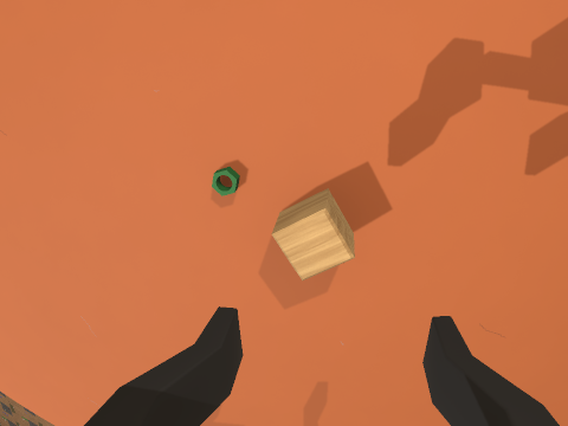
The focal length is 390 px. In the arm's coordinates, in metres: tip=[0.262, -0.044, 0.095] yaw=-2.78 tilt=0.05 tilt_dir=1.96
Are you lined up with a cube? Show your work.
Cube: pixel (315, 234)
Where the gripper would land: (336, 255)
Offset right in the picture ≈ -0.011 m
Offset up in the picture ≈ 0.011 m
Picture right, in the arm's axes = (cos(yaw), sin(yaw)) = (cos(-2.78), sin(-2.78)) = (-0.935, -0.354)
Picture up, in the arm's axes = (-sin(yaw), cos(yaw)) = (0.354, -0.935)
Move = offset right × picture right + offset up × picture up = -0.011 × (-0.935, -0.354) + 0.011 × (0.354, -0.935) = (0.014, -0.006) m
New position = tip + move = (0.262, -0.044) + (0.014, -0.006) = (0.276, -0.050) m
Length of the move = √(0.014² + (-0.006)²) = 0.015 m
Lined up (within 0.02 m)? 0.015 < 0.02, so yes
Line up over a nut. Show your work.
Nut: pixel (220, 186)
Where the gripper would land: (336, 255)
Offset right in the picture ≈ -0.063 m
Offset up in the picture ≈ 0.023 m
Picture right, in the arm's axes = (cos(yaw), sin(yaw)) = (cos(-2.78), sin(-2.78)) = (-0.935, -0.354)
Picture up, in the arm's axes = (-sin(yaw), cos(yaw)) = (0.354, -0.935)
Move = offset right × picture right + offset up × picture up = -0.063 × (-0.935, -0.354) + 0.023 × (0.354, -0.935) = (0.067, 0.001) m
New position = tip + move = (0.262, -0.044) + (0.067, 0.001) = (0.329, -0.043) m
Length of the move = √(0.067² + 0.001²) = 0.067 m
Lined up before the move (within 0.02 m)? 0.067 ≥ 0.02, so no
